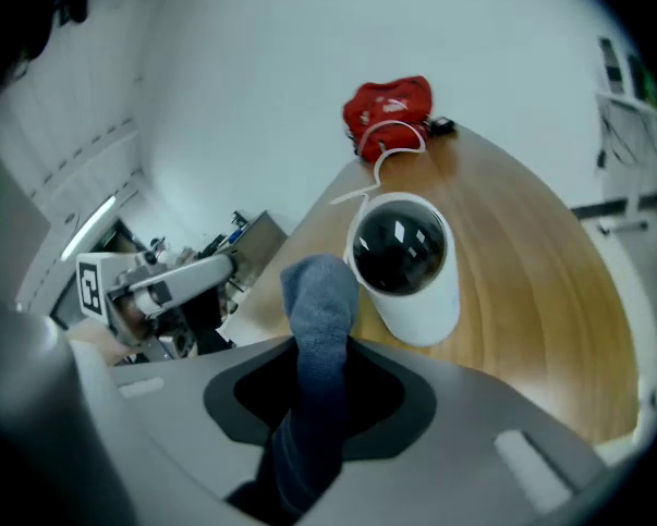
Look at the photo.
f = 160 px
- lens-to-surface at (379, 113) distance: 47.3 centimetres
- closer one (the blue-grey cloth at (321, 302), the surface at (239, 295)): the blue-grey cloth at (321, 302)
- distance from the surface at (257, 123) to the blue-grey cloth at (321, 302): 136.6 centimetres
